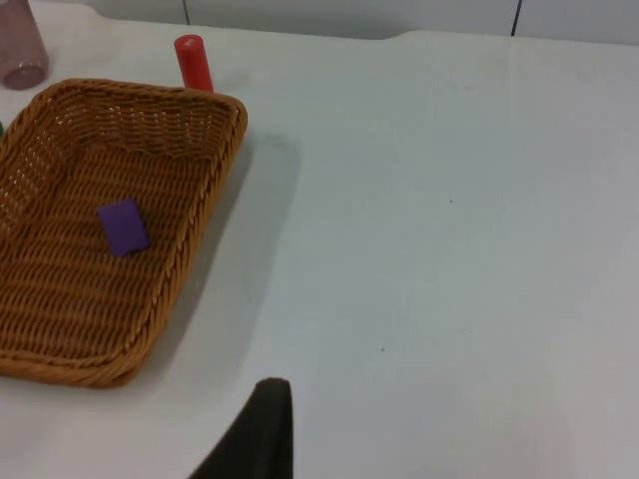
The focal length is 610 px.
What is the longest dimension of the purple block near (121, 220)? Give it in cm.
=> 4.3
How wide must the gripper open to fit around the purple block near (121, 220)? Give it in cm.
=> 2.9
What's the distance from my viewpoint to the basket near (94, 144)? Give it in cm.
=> 59.2
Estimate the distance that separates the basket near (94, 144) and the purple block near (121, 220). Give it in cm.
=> 13.2
